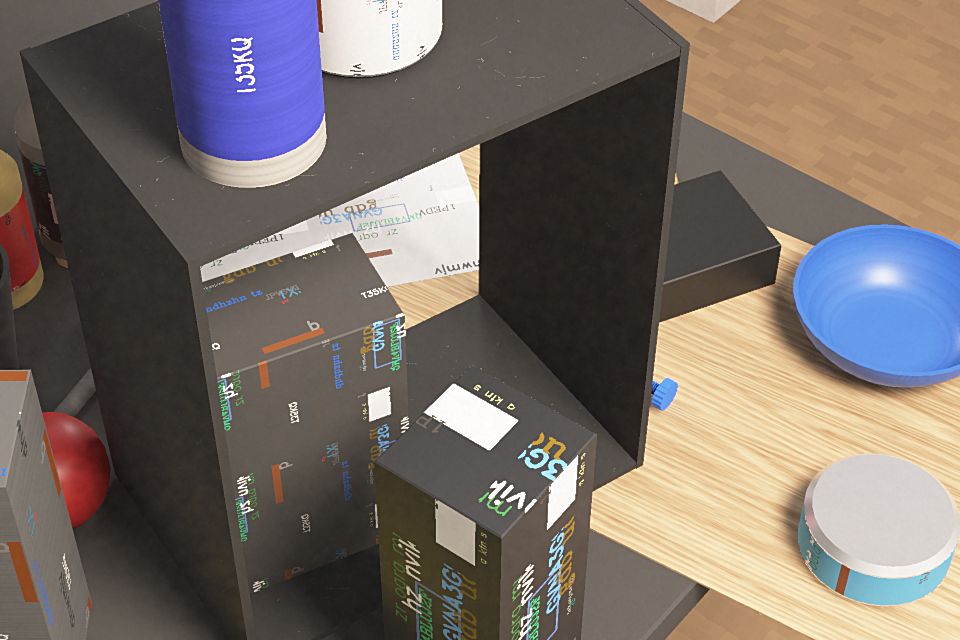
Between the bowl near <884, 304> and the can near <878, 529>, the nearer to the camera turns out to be the can.
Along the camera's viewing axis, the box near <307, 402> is 90.2 cm out.
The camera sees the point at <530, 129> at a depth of 99.4 cm.
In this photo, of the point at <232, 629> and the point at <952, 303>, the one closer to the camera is the point at <232, 629>.
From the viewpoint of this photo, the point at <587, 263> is 100.2 cm away.
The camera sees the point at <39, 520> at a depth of 87.0 cm.
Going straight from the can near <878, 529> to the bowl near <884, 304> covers 20.5 cm.
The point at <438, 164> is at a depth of 123.8 cm.
